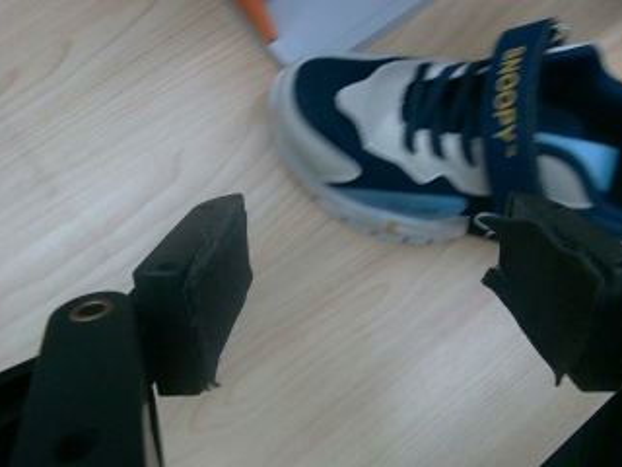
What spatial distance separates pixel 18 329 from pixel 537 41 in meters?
0.283

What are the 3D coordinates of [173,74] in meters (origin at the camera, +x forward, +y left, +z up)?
(0.260, 0.081, 0.095)

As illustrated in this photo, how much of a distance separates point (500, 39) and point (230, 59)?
6.25 inches

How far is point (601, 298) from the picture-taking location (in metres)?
0.068

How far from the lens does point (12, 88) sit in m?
0.259

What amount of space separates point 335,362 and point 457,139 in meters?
0.131

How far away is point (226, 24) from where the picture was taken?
0.873 ft

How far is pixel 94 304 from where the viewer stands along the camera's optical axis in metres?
0.076

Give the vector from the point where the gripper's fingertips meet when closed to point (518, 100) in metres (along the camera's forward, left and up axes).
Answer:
(0.050, -0.066, 0.047)

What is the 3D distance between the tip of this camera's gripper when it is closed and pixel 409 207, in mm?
103

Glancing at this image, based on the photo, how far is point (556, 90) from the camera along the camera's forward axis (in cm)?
17.5

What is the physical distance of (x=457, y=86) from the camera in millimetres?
188

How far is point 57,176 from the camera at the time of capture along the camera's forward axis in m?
0.249

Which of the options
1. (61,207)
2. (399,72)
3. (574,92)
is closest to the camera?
(574,92)

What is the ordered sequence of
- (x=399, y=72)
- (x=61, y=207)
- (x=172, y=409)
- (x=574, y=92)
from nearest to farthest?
(x=574, y=92)
(x=399, y=72)
(x=172, y=409)
(x=61, y=207)

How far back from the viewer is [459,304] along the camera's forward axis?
0.233 metres

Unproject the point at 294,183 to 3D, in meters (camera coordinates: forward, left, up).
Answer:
(0.246, 0.009, 0.029)

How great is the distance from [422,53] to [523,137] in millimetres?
133

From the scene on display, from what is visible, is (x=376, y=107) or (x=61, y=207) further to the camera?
(x=61, y=207)

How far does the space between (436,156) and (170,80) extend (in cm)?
16.7

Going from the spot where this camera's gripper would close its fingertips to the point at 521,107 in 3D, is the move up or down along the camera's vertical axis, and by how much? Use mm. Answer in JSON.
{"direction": "up", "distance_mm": 44}

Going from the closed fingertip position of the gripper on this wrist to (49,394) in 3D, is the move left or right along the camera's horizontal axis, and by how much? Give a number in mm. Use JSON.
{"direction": "left", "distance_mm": 49}

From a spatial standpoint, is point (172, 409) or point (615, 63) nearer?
point (172, 409)

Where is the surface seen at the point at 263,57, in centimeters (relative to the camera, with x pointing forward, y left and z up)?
(26.2, 2.9, 10.8)

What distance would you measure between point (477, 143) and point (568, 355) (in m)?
0.121

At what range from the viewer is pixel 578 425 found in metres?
0.219

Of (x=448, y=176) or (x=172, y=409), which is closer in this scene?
(x=448, y=176)
